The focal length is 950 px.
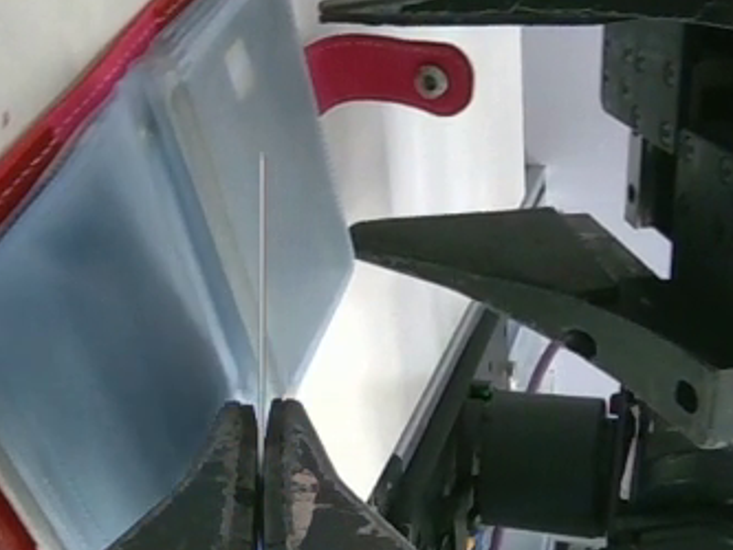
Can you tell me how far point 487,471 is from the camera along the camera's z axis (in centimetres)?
41.7

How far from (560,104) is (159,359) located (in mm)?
538

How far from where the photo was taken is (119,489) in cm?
16.5

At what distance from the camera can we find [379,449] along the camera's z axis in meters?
0.346

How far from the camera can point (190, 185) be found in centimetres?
18.3

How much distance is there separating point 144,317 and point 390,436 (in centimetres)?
19.8

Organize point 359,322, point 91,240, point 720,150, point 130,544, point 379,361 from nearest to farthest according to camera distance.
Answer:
1. point 130,544
2. point 91,240
3. point 720,150
4. point 359,322
5. point 379,361

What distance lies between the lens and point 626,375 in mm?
235

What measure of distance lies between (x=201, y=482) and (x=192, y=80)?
96mm

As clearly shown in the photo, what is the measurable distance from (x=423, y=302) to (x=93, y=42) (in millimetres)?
246

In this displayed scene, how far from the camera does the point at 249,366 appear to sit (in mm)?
213

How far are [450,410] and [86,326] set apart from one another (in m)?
0.274

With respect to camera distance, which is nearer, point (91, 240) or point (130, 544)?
point (130, 544)

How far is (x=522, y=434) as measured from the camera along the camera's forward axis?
0.416m

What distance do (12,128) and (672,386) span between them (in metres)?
0.154

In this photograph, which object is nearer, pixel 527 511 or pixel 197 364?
pixel 197 364

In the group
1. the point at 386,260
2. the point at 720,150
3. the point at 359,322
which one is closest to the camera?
the point at 720,150

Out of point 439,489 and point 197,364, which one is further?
point 439,489

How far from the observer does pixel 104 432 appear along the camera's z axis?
16.0 cm

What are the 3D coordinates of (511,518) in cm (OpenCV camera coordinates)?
(6.2, 10.6, 42.0)

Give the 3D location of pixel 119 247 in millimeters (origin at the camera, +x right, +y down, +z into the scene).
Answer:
(-44, -5, 166)

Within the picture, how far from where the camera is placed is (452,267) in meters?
0.258

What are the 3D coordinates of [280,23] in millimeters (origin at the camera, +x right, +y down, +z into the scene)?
(-20, -56, 213)
